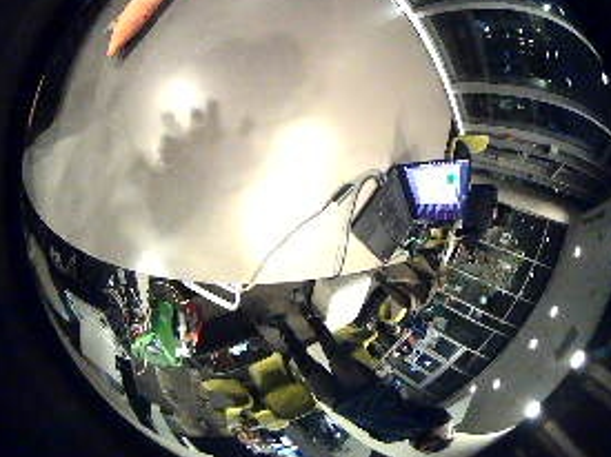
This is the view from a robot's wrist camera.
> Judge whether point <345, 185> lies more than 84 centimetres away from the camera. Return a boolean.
False
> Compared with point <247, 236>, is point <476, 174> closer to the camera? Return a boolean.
False
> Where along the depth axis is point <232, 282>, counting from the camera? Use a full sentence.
From where the picture was taken, point <232, 282> is about 34.6 centimetres away.
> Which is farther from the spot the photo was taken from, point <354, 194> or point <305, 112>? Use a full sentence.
Comparing point <305, 112> and point <354, 194>, the more distant object is point <354, 194>.
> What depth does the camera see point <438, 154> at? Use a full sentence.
The camera sees point <438, 154> at a depth of 64.0 centimetres.
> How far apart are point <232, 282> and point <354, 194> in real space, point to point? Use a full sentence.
Taking depth into account, point <232, 282> and point <354, 194> are 36.1 centimetres apart.
